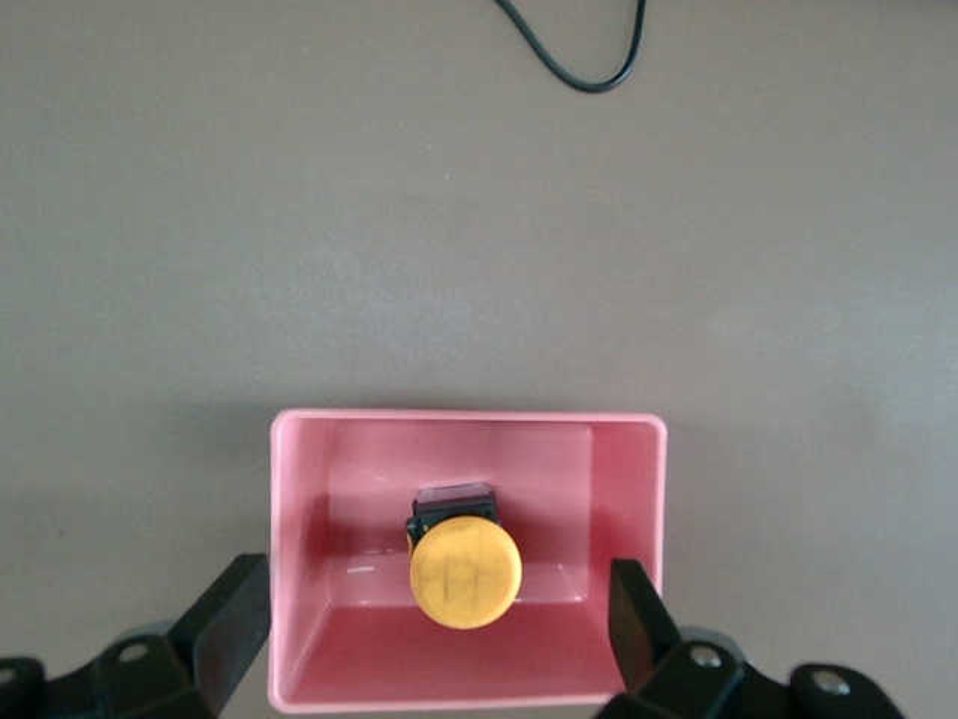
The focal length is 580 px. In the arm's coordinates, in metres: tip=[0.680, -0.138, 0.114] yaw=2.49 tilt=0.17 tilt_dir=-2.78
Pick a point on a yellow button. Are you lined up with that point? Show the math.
Yellow button: at (467, 562)
Where the gripper would land: (441, 540)
Gap right in the picture ≈ 0.008 m
Gap up in the picture ≈ -0.008 m
Picture right, in the arm's axes = (cos(yaw), sin(yaw)) = (cos(2.49), sin(2.49)) = (-0.795, 0.606)
Picture up, in the arm's axes = (-sin(yaw), cos(yaw)) = (-0.606, -0.795)
Move = gap right × picture right + gap up × picture up = 0.008 × (-0.795, 0.606) + (-0.008) × (-0.606, -0.795) = (-0.002, 0.011) m
Target = tip + move = (0.680, -0.138) + (-0.002, 0.011) = (0.678, -0.127) m
Length of the move = √((-0.002)² + 0.011²) = 0.011 m
Lined up (within 0.02 m)? 0.011 < 0.02, so yes
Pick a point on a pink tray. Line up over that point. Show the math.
Pink tray: at (577, 480)
Where the gripper would land: (441, 540)
Gap right in the picture ≈ 0.068 m
Gap up in the picture ≈ 0.004 m
Picture right, in the arm's axes = (cos(yaw), sin(yaw)) = (cos(2.49), sin(2.49)) = (-0.795, 0.606)
Picture up, in the arm's axes = (-sin(yaw), cos(yaw)) = (-0.606, -0.795)
Move = gap right × picture right + gap up × picture up = 0.068 × (-0.795, 0.606) + 0.004 × (-0.606, -0.795) = (-0.056, 0.038) m
Target = tip + move = (0.680, -0.138) + (-0.056, 0.038) = (0.624, -0.100) m
Length of the move = √((-0.056)² + 0.038²) = 0.068 m
Lined up already (within 0.02 m)? 0.068 ≥ 0.02, so no
